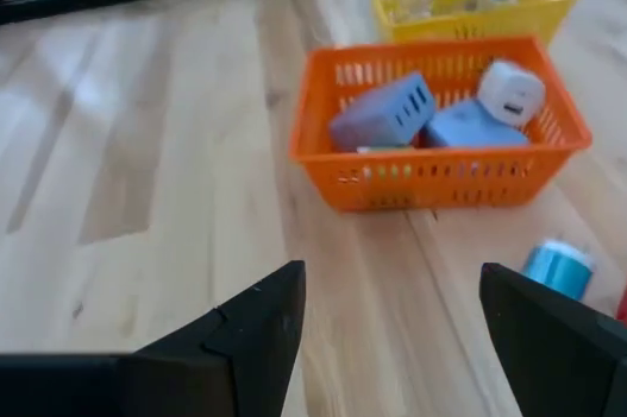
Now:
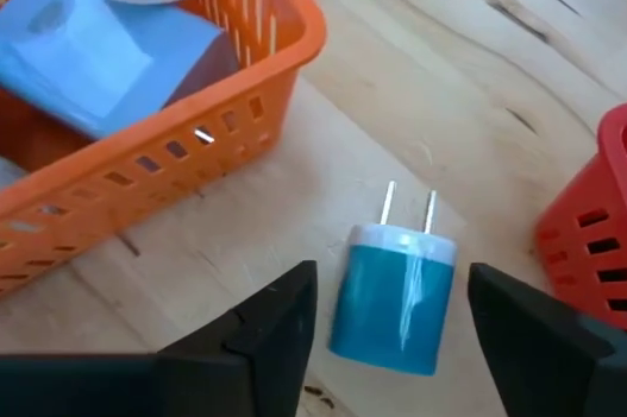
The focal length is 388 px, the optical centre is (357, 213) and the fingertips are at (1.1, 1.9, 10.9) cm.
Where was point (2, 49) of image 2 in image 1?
[438, 121]
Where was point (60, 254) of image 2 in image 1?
[403, 202]
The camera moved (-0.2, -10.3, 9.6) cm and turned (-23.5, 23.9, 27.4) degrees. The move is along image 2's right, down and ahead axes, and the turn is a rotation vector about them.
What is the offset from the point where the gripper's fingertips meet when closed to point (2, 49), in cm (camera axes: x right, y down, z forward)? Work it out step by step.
In image 1: (438, 121)
Lens distortion: small
With the camera's turn undone = (438, 121) rotated by (23.5, -23.9, -27.4) degrees = (166, -72)
Disparity in x = 166 - 2 = 164 px
Pixels from centre = 166 - 357 = -191 px
Depth = (focal length × move right - pixels from centre × move ahead) / disparity = (388 × (-0.2) - (-191) × 9.6) / 164 = (-77.6 - (-1833.6)) / 164 = 1756 / 164 = 10.7 cm
Right of the camera = (x - centre x) × depth / focal length = (2 - 357) × 10.7 / 388 = -9.8 cm
Down from the camera = (y - centre y) × depth / focal length = (49 - 213) × 10.7 / 388 = -4.5 cm
From the fingertips = (right, down, depth) - fingertips = (-9.8, -4.5, 10.7) - (1.1, 1.9, 10.9) = (-10.9, -6.4, -0.2) cm
Between the fingers? no
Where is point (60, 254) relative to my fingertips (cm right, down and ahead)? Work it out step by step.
In image 1: (403, 202)
Lens distortion: small
With the camera's turn undone = (403, 202) rotated by (23.5, -23.9, -27.4) degrees = (182, 50)
Disparity in y = 50 - 254 = -204 px
Pixels from centre = 50 - 213 = -163 px
Depth = (focal length × move down - pixels from centre × move ahead) / disparity = (388 × (-10.3) - (-163) × 9.6) / (-204) = (-3996.4 - (-1564.8)) / (-204) = -2431.6 / (-204) = 11.9 cm
Right of the camera = (x - centre x) × depth / focal length = (60 - 357) × 11.9 / 388 = -9.1 cm
Down from the camera = (y - centre y) × depth / focal length = (254 - 213) × 11.9 / 388 = 1.3 cm
From the fingertips = (right, down, depth) - fingertips = (-9.1, 1.3, 11.9) - (1.1, 1.9, 10.9) = (-10.2, -0.6, 1.0) cm
Between the fingers? no
